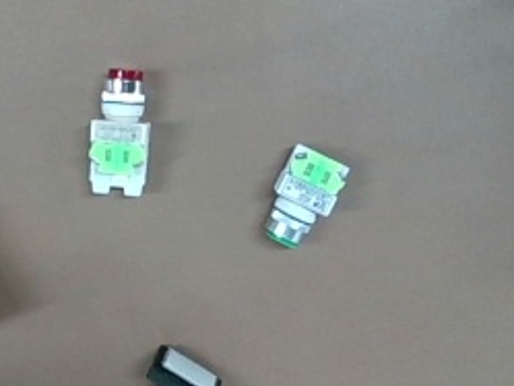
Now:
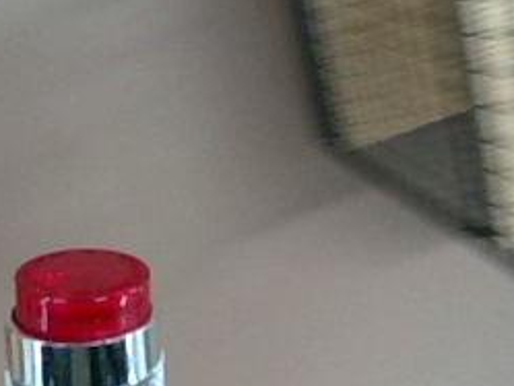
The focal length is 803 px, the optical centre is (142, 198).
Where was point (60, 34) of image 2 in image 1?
[474, 49]
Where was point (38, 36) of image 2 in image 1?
[456, 48]
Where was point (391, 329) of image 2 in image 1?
out of view
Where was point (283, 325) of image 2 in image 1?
out of view
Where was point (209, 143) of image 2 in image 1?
out of view
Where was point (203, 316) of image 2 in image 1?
out of view
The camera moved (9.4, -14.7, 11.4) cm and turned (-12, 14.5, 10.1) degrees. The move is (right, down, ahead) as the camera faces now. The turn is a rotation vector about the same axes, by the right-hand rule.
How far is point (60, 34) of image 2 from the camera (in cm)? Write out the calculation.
Match in image 1: (474, 49)
Lens distortion: small
Without the rotation = (474, 49) rotated by (12, -14.5, -10.1) degrees = (223, -158)
Parallax in y = -158 - 34 = -192 px
Pixels from centre = -158 - 198 = -356 px
Depth = (focal length * move down - pixels from centre * move ahead) / parallax = (803 * (-14.7) - (-356) * 11.4) / (-192) = (-11804.1 - (-4058.4)) / (-192) = -7745.7 / (-192) = 40.3 cm
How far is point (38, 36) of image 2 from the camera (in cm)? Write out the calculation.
Match in image 1: (456, 48)
Lens distortion: small
Without the rotation = (456, 48) rotated by (12, -14.5, -10.1) degrees = (207, -158)
Parallax in y = -158 - 36 = -194 px
Pixels from centre = -158 - 198 = -356 px
Depth = (focal length * move down - pixels from centre * move ahead) / parallax = (803 * (-14.7) - (-356) * 11.4) / (-194) = (-11804.1 - (-4058.4)) / (-194) = -7745.7 / (-194) = 39.9 cm
